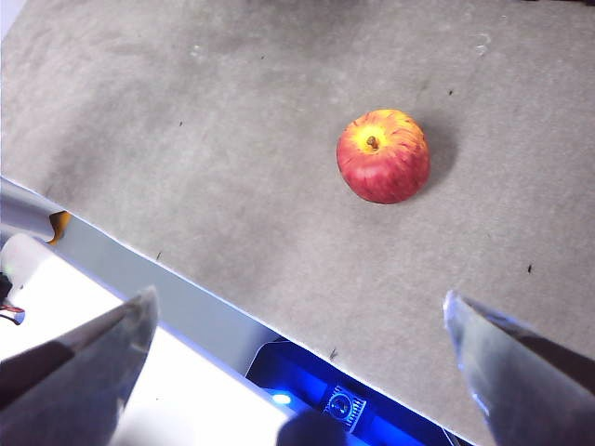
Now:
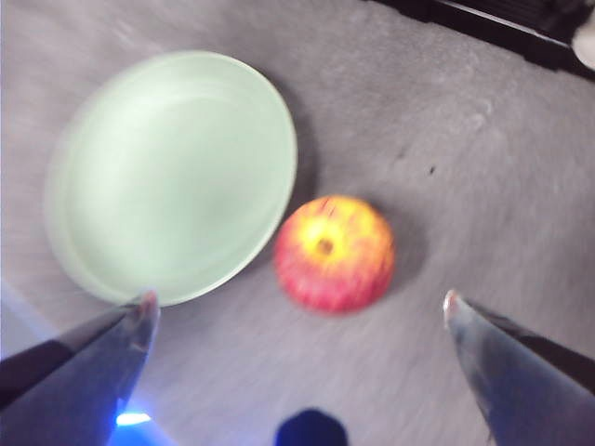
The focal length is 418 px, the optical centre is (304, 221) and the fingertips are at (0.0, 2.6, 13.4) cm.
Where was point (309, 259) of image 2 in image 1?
[362, 153]
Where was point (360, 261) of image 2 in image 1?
[399, 146]
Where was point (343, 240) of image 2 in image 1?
[385, 133]
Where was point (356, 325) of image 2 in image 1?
[409, 213]
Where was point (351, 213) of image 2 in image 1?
[388, 114]
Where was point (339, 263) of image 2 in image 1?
[384, 149]
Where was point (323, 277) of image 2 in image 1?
[374, 162]
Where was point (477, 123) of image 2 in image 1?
[480, 51]
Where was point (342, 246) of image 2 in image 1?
[385, 138]
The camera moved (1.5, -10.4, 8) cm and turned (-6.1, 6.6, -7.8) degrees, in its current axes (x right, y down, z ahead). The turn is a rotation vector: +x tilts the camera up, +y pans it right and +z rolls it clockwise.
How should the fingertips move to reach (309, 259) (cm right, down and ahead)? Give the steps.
Same point in image 1: (362, 153)
Lens distortion: small
Corrected for the turn = (362, 153) rotated by (6.1, -6.6, 7.8) degrees = (326, 113)
Shift in y = 113 - 259 = -146 px
Pixels from centre = 113 - 221 = -108 px
Depth = (focal length * move down - pixels from centre * move ahead) / shift = (418 * (-10.4) - (-108) * 8) / (-146) = (-4347.2 - (-864)) / (-146) = -3483.2 / (-146) = 23.9 cm
Right of the camera = (x - centre x) * depth / focal length = (309 - 304) * 23.9 / 418 = 0.3 cm
Down from the camera = (y - centre y) * depth / focal length = (259 - 221) * 23.9 / 418 = 2.2 cm
Offset = (right, down, depth) - fingertips = (0.3, 2.2, 23.9) - (0.0, 2.6, 13.4) = (0.3, -0.4, 10.5) cm
Between the fingers? no
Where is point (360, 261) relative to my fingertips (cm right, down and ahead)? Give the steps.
Same point in image 1: (399, 146)
Lens distortion: small
Corrected for the turn = (399, 146) rotated by (6.1, -6.6, 7.8) degrees = (363, 112)
Shift in y = 112 - 261 = -149 px
Pixels from centre = 112 - 221 = -109 px
Depth = (focal length * move down - pixels from centre * move ahead) / shift = (418 * (-10.4) - (-109) * 8) / (-149) = (-4347.2 - (-872)) / (-149) = -3475.2 / (-149) = 23.3 cm
Right of the camera = (x - centre x) * depth / focal length = (360 - 304) * 23.3 / 418 = 3.1 cm
Down from the camera = (y - centre y) * depth / focal length = (261 - 221) * 23.3 / 418 = 2.2 cm
Offset = (right, down, depth) - fingertips = (3.1, 2.2, 23.3) - (0.0, 2.6, 13.4) = (3.1, -0.4, 9.9) cm
Between the fingers? no
